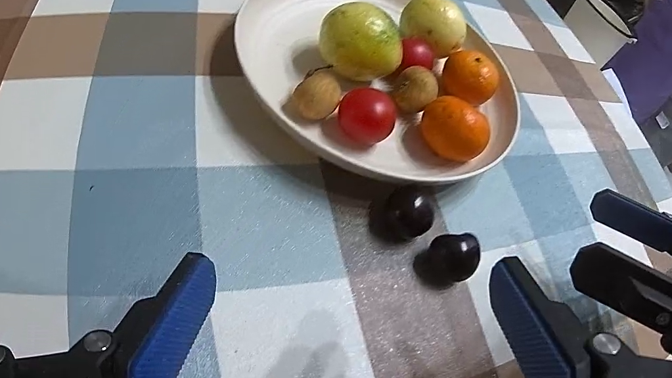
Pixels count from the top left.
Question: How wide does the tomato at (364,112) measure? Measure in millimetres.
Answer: 41 mm

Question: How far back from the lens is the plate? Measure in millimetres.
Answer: 344 mm

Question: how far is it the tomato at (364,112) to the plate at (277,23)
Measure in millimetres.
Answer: 133 mm

